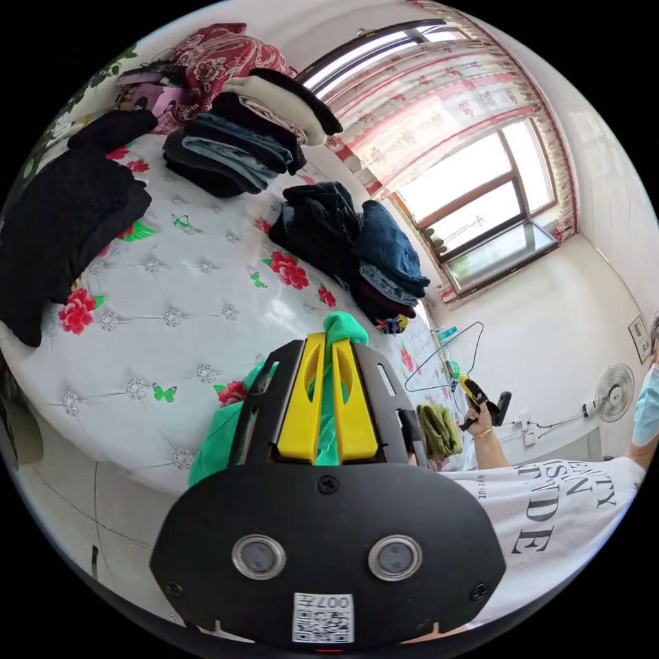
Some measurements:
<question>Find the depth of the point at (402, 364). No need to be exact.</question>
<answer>1.10 meters</answer>
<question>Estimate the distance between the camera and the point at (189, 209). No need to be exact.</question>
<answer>0.44 meters</answer>
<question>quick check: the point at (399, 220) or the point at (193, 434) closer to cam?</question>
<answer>the point at (193, 434)</answer>
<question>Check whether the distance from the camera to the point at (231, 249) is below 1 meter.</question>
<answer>yes</answer>
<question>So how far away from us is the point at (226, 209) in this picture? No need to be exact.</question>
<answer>0.57 meters</answer>
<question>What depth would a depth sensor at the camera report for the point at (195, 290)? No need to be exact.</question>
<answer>0.39 meters</answer>
